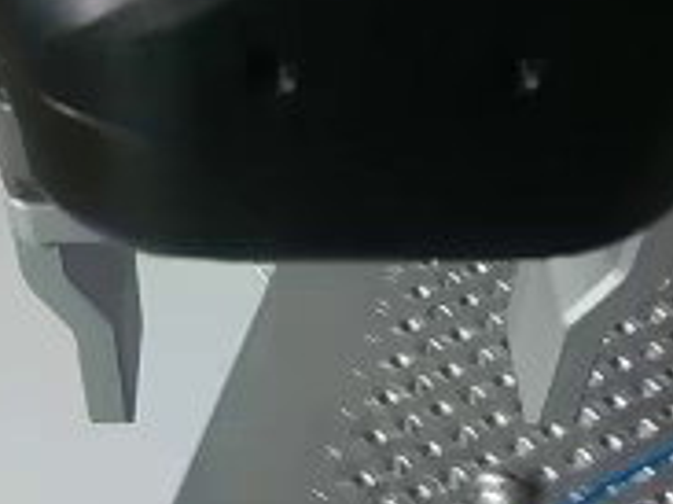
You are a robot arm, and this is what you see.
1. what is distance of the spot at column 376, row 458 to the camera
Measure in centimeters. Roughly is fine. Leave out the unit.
40
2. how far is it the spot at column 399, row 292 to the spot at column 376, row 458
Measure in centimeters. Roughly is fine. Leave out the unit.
9
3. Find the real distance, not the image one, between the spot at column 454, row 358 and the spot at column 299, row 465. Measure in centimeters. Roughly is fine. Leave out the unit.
8
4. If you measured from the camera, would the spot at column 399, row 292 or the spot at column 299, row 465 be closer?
spot at column 299, row 465
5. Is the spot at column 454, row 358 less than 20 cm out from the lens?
No.
